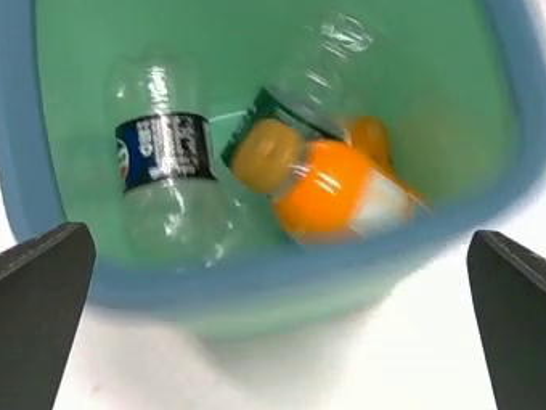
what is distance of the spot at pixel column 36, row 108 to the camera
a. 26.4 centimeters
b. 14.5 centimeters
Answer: a
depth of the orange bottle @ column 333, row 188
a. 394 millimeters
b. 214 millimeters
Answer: a
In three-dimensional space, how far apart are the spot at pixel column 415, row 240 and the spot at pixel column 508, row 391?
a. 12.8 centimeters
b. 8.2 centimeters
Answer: a
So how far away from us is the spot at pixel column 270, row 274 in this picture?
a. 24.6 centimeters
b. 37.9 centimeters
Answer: a
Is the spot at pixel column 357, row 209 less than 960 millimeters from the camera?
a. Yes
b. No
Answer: a
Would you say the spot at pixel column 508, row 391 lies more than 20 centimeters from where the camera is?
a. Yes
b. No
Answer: b
